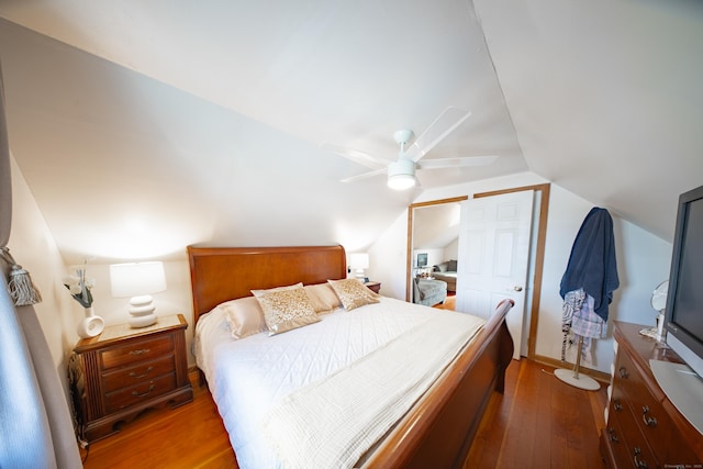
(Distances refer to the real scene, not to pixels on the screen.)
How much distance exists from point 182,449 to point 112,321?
1.30m

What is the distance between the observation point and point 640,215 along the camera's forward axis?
1.81 meters

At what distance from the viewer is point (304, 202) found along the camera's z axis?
8.12 feet

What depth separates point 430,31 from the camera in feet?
2.93

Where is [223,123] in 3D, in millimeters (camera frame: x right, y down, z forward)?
(-850, -737, 1449)

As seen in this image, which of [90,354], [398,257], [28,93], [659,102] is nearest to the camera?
[659,102]

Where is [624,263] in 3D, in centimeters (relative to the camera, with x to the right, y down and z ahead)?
(269, 28, 215)

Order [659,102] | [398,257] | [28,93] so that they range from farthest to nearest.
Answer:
[398,257] → [28,93] → [659,102]

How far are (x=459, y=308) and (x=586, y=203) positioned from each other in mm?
1814

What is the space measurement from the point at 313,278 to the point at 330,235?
659 millimetres

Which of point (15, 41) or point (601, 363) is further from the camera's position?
point (601, 363)

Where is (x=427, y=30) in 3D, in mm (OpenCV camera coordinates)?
(310, -830, 886)

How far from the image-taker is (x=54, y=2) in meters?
0.79

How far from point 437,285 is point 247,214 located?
3.73 metres

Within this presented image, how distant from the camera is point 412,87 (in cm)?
120

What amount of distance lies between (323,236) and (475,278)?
214cm

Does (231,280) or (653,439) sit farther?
(231,280)

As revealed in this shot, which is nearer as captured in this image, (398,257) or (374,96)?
(374,96)

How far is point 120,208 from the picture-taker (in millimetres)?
1654

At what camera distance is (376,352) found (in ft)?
5.02

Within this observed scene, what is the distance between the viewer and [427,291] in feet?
13.2

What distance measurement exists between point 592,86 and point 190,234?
9.33 feet

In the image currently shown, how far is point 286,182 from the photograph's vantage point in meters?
2.13
